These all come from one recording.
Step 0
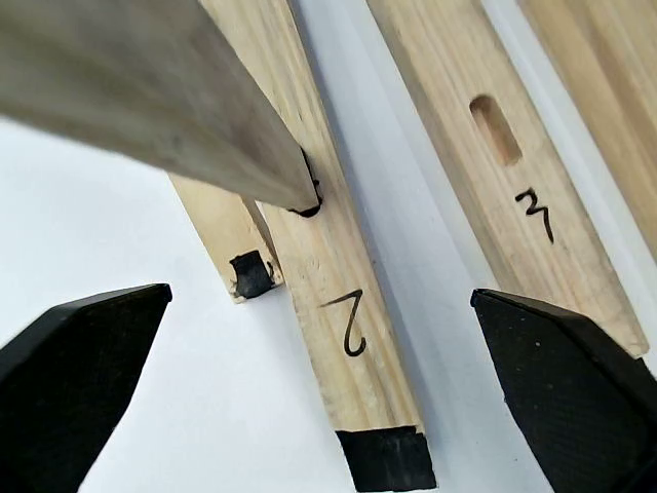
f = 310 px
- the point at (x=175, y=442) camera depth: 14.1 centimetres
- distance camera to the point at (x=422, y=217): 14.6 centimetres
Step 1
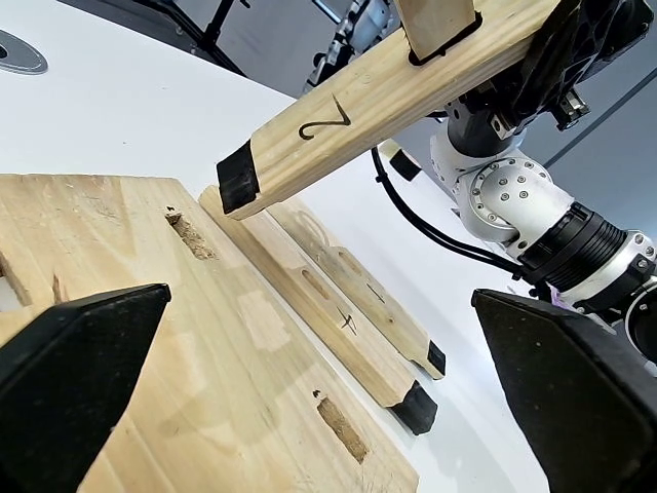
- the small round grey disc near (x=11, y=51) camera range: 23.0 centimetres
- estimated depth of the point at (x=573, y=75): 14.5 centimetres
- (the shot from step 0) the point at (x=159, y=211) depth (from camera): 14.5 centimetres
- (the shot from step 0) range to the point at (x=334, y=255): 12.5 centimetres
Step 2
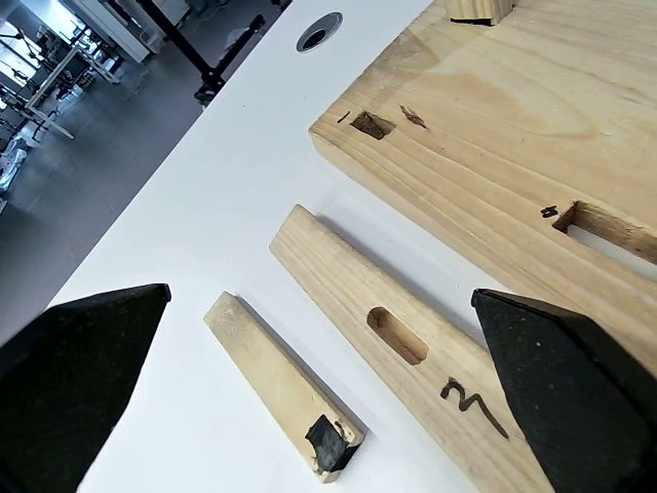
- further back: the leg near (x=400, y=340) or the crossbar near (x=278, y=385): The crossbar
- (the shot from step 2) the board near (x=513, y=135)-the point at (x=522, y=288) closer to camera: The point at (x=522, y=288)
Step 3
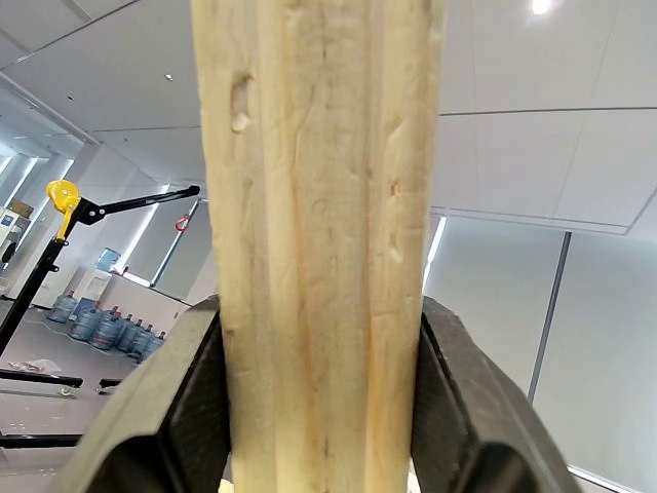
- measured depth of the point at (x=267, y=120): 6.1 centimetres
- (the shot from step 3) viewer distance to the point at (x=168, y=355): 6.2 centimetres
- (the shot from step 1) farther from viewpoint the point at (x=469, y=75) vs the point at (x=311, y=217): The point at (x=311, y=217)
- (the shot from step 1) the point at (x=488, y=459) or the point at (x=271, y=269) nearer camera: The point at (x=271, y=269)
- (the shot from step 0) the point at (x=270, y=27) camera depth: 13.1 centimetres
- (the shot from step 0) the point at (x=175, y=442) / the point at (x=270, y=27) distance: 18.5 centimetres
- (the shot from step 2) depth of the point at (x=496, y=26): 17.3 centimetres
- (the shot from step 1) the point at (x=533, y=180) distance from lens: 22.9 centimetres
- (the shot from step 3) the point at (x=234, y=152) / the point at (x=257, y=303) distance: 3.1 centimetres
